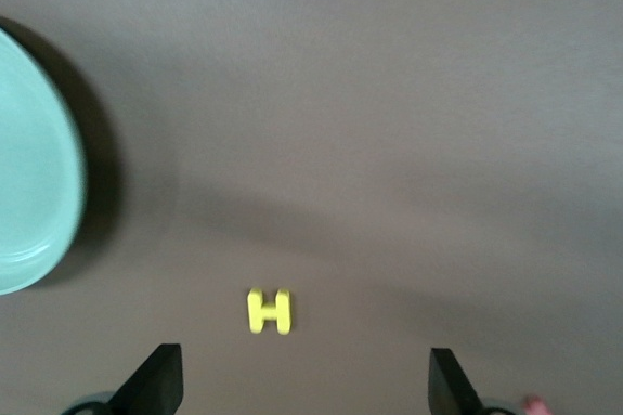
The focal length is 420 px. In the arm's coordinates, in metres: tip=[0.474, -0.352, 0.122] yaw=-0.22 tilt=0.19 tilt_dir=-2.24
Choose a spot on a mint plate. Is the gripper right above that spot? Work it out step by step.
Mint plate: at (21, 172)
Spot straight below the gripper: (333, 250)
Error right in the picture ~ -0.215 m
Error up in the picture ~ 0.058 m
Picture right, in the arm's axes = (cos(yaw), sin(yaw)) = (cos(-0.22), sin(-0.22)) = (0.976, -0.218)
Picture up, in the arm's axes = (-sin(yaw), cos(yaw)) = (0.218, 0.976)
Move = error right * picture right + error up * picture up = -0.215 * (0.976, -0.218) + 0.058 * (0.218, 0.976) = (-0.197, 0.103) m
Goal = tip + move = (0.474, -0.352) + (-0.197, 0.103) = (0.277, -0.249) m
Length of the move = sqrt((-0.197)**2 + 0.103**2) = 0.222 m
Lined up (within 0.02 m)? 0.222 >= 0.02, so no
